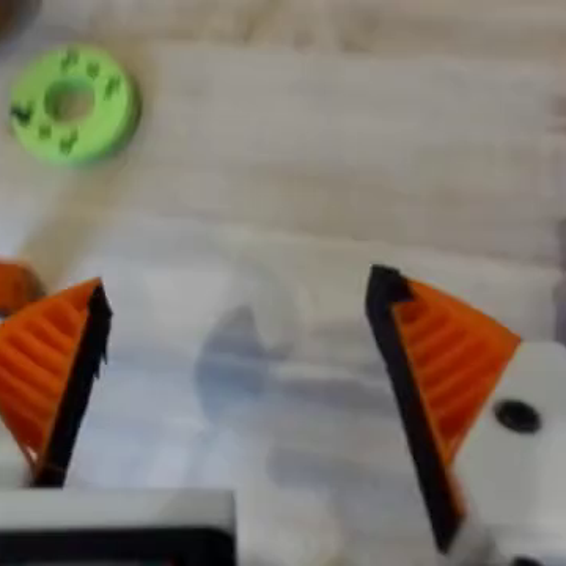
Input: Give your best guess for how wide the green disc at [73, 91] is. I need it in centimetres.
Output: approximately 8.9 cm
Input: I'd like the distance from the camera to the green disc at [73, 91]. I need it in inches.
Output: approximately 16.4 in
